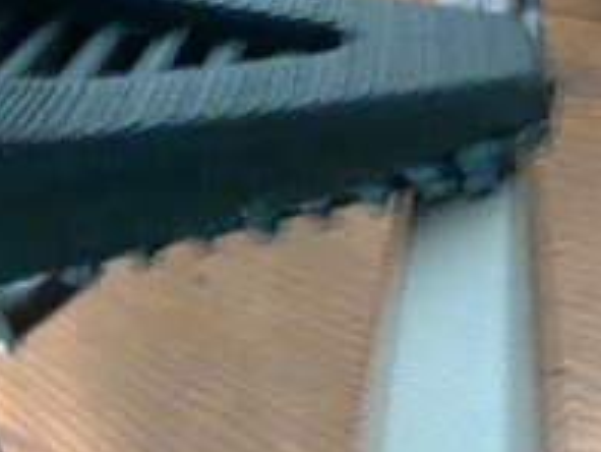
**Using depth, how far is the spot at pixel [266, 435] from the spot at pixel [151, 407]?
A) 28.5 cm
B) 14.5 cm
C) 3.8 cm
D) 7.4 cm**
D) 7.4 cm

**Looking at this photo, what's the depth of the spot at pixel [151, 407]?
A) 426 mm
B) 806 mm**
A) 426 mm

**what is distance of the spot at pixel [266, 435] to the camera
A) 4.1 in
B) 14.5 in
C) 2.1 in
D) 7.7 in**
B) 14.5 in

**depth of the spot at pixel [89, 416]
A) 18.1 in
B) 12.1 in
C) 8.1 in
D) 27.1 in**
A) 18.1 in

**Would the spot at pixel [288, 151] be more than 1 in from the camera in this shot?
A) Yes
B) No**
A) Yes

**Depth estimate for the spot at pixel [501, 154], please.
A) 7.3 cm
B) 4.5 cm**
A) 7.3 cm

